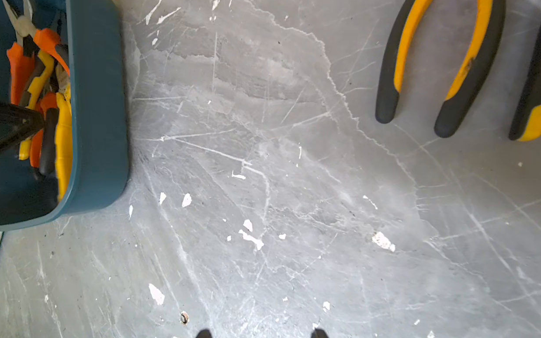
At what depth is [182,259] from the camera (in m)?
0.26

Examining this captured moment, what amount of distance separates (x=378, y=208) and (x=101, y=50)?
0.901 feet

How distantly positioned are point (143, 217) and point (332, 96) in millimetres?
204

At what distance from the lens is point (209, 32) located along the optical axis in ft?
0.88

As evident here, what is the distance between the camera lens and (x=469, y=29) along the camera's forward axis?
0.20 meters

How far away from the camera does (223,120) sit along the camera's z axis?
25.6cm

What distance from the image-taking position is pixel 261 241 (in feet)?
0.76

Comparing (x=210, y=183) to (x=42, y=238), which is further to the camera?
(x=42, y=238)

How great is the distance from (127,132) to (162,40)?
3.63 inches

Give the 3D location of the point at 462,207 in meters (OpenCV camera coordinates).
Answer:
(0.116, 0.022, 0.186)

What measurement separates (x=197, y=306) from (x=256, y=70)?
0.641ft

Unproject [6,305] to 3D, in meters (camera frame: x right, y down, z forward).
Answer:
(-0.345, 0.167, 0.360)

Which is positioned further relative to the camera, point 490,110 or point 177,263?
point 177,263

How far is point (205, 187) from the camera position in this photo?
0.843 ft

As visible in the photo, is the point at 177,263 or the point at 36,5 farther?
the point at 36,5

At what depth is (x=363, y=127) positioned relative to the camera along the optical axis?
8.37 inches

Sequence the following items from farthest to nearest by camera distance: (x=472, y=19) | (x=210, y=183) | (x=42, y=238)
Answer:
(x=42, y=238) > (x=210, y=183) > (x=472, y=19)

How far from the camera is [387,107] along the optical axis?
0.20 metres

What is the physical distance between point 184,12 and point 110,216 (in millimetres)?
206

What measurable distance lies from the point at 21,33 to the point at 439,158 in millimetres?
392

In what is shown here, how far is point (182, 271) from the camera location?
0.26 metres

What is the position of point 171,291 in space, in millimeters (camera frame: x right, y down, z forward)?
(-90, 105, 262)

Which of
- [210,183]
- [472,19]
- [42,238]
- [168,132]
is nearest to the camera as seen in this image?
[472,19]
